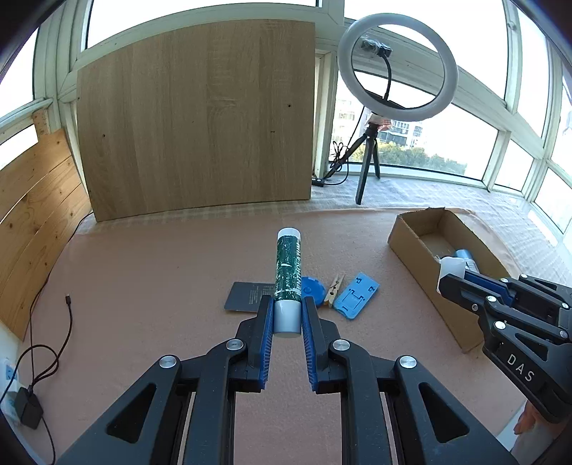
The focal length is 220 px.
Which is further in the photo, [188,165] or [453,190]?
[453,190]

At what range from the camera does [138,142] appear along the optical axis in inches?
13.82

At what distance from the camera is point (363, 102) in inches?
15.60

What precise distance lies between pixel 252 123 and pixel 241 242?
234 millimetres

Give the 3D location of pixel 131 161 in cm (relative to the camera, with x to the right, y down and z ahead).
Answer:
(-34.0, -18.0, 36.7)

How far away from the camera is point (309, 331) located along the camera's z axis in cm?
8.8

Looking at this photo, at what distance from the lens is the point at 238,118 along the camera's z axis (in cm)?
37.4

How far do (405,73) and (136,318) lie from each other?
2.590 feet

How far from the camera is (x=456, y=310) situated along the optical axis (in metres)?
0.239

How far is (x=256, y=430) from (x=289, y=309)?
0.576ft

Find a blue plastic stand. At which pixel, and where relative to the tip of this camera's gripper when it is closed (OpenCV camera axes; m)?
(356, 295), offset (0.098, 0.039, 0.168)

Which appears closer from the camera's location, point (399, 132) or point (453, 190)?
point (399, 132)

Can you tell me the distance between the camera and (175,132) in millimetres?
362

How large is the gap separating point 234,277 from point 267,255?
6.7cm

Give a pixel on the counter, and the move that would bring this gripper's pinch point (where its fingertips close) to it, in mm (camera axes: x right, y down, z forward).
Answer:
[143, 286], offset (-230, 34, 162)

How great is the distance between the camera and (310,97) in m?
0.373

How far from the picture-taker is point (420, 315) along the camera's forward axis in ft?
0.908

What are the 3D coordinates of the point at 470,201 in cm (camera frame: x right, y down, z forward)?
(67.5, -15.4, 59.2)

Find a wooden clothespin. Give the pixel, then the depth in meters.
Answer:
(334, 286), 0.303 meters

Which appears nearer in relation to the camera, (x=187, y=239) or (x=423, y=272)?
(x=423, y=272)

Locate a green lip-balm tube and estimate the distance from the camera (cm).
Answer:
[288,265], 13.1 cm
